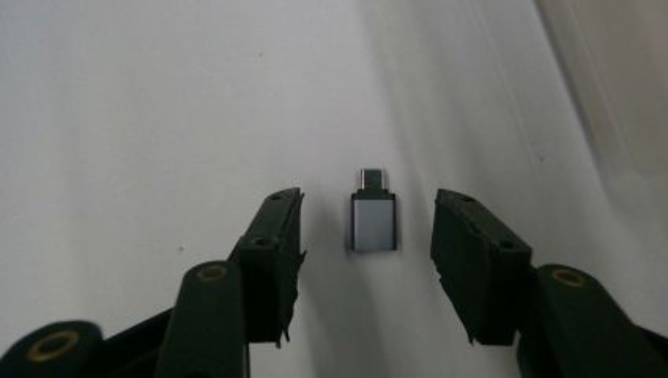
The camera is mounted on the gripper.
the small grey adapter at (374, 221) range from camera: 0.111 meters
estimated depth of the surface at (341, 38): 0.124 meters
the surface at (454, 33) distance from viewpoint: 0.124 meters
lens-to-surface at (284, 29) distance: 0.125 meters
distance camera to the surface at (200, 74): 0.123 meters
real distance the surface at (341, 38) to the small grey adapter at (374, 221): 0.067 meters
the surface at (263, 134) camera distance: 0.120 meters
